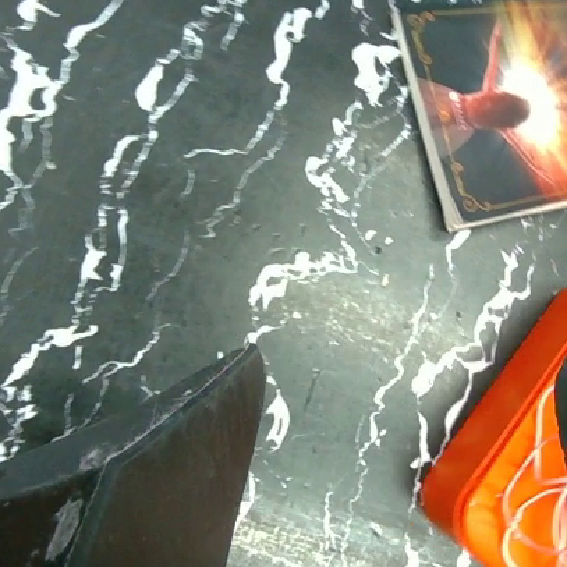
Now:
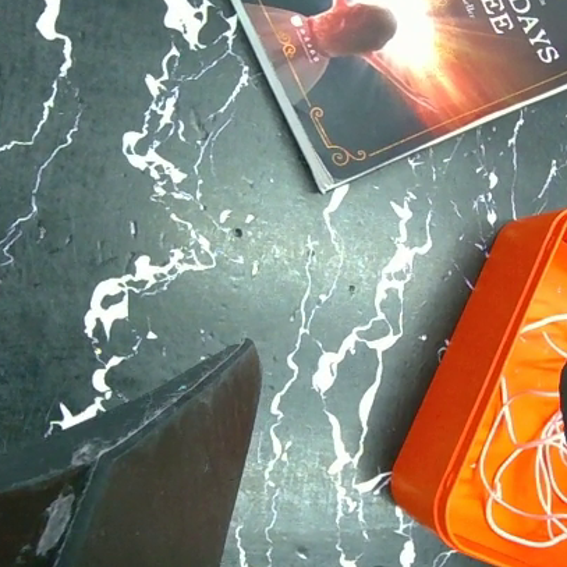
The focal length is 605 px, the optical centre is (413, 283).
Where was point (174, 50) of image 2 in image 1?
[358, 104]
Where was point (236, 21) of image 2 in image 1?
[407, 90]
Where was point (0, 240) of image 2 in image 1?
[207, 218]
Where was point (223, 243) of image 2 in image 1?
[365, 255]
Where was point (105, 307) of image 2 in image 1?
[267, 285]
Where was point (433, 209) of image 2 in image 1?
[535, 264]
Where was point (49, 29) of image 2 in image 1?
[276, 76]
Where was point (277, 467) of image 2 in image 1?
[371, 449]
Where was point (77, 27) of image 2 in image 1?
[294, 77]
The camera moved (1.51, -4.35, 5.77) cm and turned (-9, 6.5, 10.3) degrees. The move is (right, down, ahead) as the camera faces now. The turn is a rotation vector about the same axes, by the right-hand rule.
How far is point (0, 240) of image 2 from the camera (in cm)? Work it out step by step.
In image 1: (207, 218)
Lens distortion: too large to triangulate
Depth by eye ≈ 25.0 cm
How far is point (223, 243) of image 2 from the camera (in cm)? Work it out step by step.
In image 1: (365, 255)
Lens distortion: small
Without the rotation = (365, 255) rotated by (9, -6.5, -10.3) degrees = (281, 173)
Parallax in y = 173 - 243 = -70 px
Pixels from centre = 173 - 283 = -110 px
Depth = (focal length · move down - pixels from centre · move ahead) / parallax = (605 · (-4.35) - (-110) · 5.77) / (-70) = (-2631.75 - (-634.7)) / (-70) = -1997.05 / (-70) = 28.5 cm
